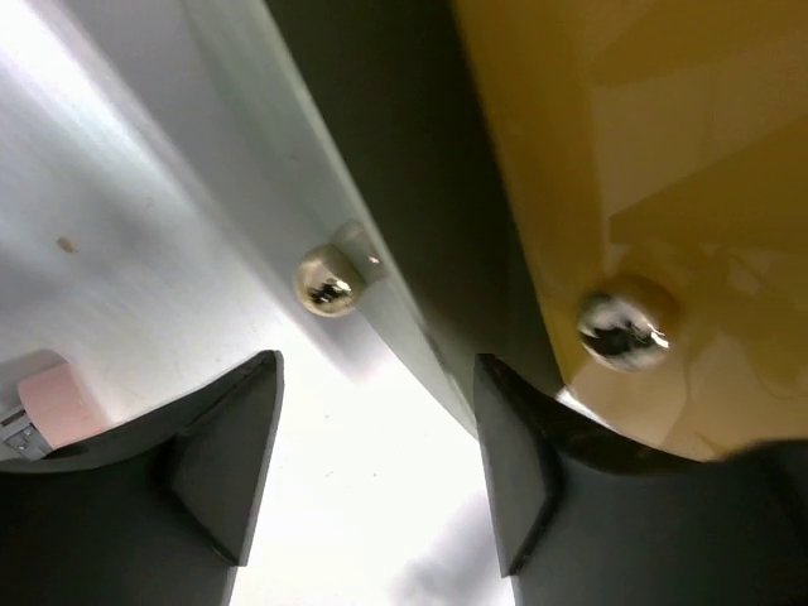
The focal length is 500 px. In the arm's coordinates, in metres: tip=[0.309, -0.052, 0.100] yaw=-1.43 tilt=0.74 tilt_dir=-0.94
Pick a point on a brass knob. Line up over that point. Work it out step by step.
Brass knob: at (330, 287)
Spot straight below the gripper: (252, 261)
Error right in the image ≈ -0.002 m
Error up in the image ≈ 0.017 m (measured in the arm's xy plane; from this camera angle, the point appears below the landing spot)
Image right, in the arm's axes = (cos(yaw), sin(yaw)) = (cos(-1.43), sin(-1.43)) = (0.140, -0.990)
Image up, in the arm's axes = (-sin(yaw), cos(yaw)) = (0.990, 0.140)
Move = error right × image right + error up × image up = -0.002 × (0.140, -0.990) + 0.017 × (0.990, 0.140) = (0.017, 0.004) m
Target = tip + move = (0.309, -0.052) + (0.017, 0.004) = (0.326, -0.048) m
Length of the move = √(0.017² + 0.004²) = 0.017 m
Lined up before moving (within 0.02 m)? 0.017 < 0.02, so yes
